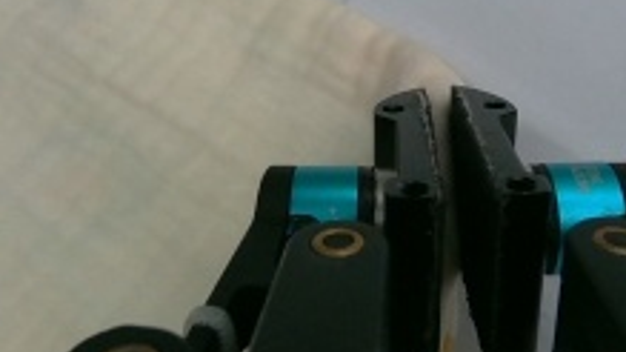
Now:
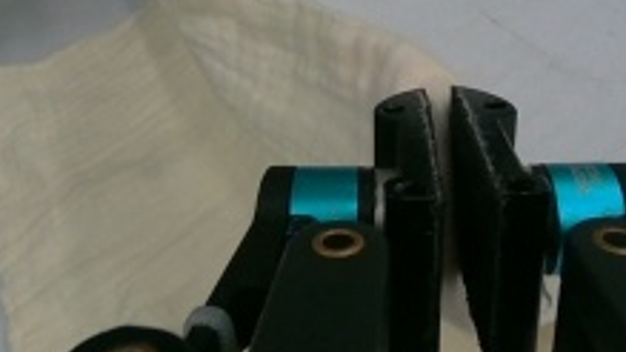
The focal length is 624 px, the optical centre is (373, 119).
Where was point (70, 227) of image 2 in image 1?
out of view
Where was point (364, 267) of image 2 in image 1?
on the gripper
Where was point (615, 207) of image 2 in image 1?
on the gripper
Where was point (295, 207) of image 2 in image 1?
on the gripper
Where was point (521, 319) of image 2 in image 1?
on the gripper
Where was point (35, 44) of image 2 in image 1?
out of view
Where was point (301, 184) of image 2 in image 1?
on the gripper
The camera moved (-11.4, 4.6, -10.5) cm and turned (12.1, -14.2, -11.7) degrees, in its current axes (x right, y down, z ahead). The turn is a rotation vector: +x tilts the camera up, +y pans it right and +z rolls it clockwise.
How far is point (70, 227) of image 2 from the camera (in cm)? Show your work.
Same point in image 1: out of view, so can't triangulate
Estimated depth: about 26.0 cm
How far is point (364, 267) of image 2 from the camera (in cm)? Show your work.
Same point in image 1: it moves with the camera, so can't triangulate
Estimated depth: about 6.5 cm
